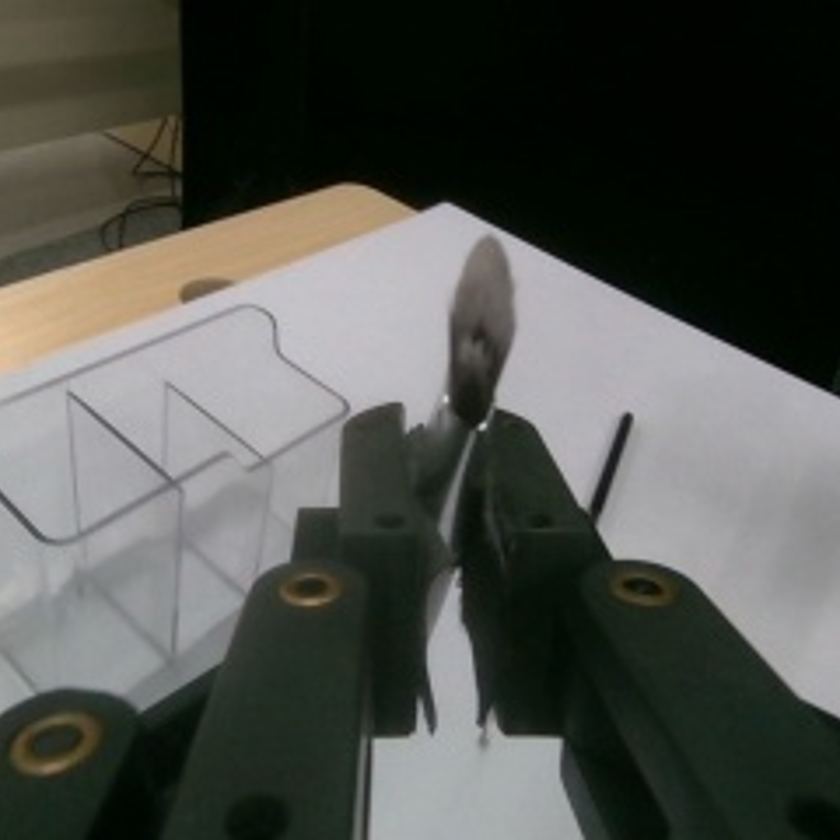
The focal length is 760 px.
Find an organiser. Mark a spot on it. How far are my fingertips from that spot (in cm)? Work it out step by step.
Where the fingertips would meet: at (426, 470), depth ≈ 11.4 cm
Organiser: at (141, 470), depth ≈ 23.8 cm
Ahead = object depth - fingertip depth = 23.8 - 11.4 = 12.4 cm
Right of the fingertips ≈ -7.9 cm
Down from the fingertips ≈ 0.8 cm
Distance = √(ahead² + right² + down²) = √(12.4² + (-7.9)² + 0.8²) = 14.7 cm
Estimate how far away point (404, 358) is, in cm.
47.2
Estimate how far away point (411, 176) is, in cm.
134.9
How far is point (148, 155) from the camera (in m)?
1.983
